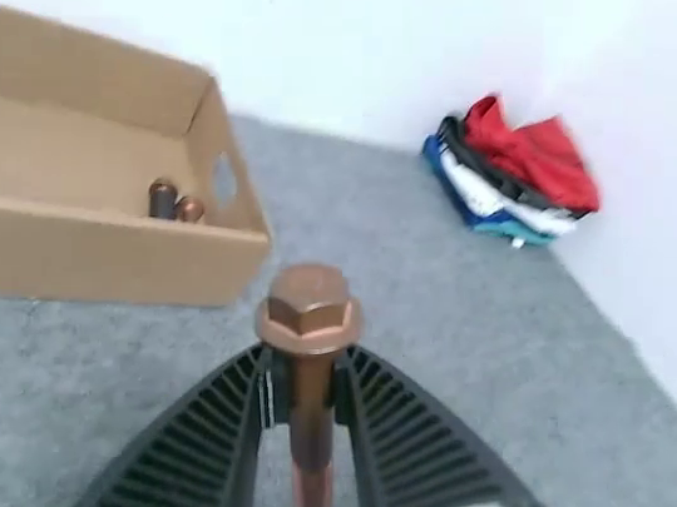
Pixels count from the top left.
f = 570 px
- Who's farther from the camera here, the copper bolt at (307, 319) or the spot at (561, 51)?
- the spot at (561, 51)
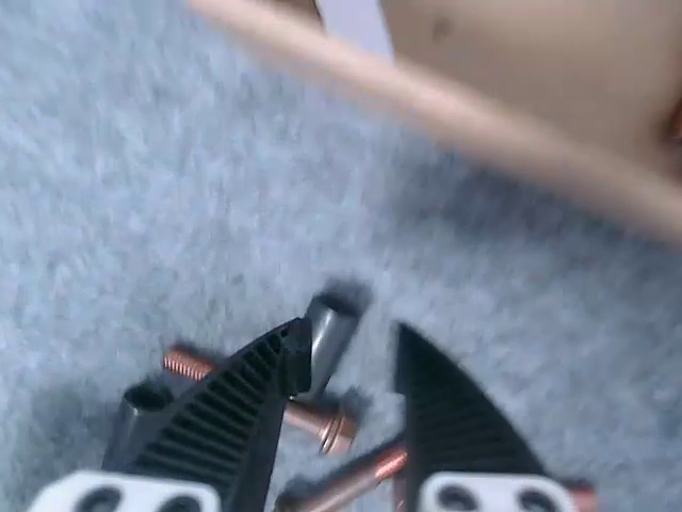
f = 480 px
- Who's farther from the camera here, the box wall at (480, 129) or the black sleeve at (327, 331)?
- the black sleeve
